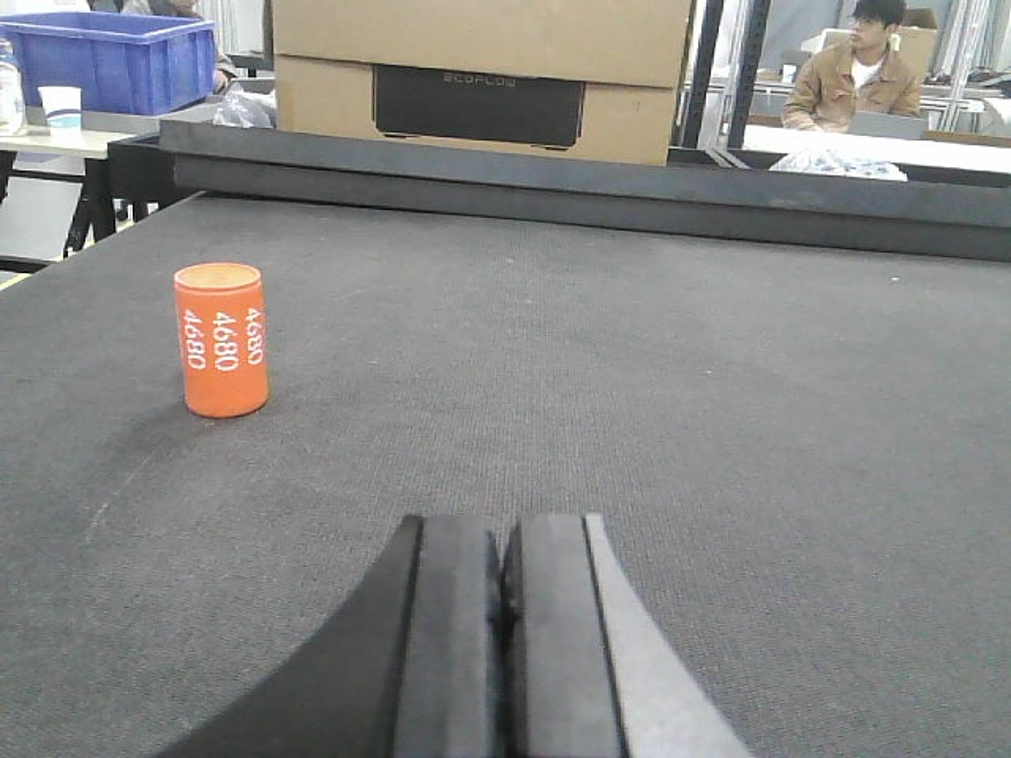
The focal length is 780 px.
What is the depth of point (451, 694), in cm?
7.5
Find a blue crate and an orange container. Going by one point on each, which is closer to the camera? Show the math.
Blue crate: at (135, 63), depth ~ 142.9 cm
Orange container: at (218, 296), depth ~ 42.0 cm
Comparison: 42.0 < 142.9
Answer: orange container
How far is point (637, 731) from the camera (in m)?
0.071
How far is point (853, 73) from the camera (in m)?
2.968
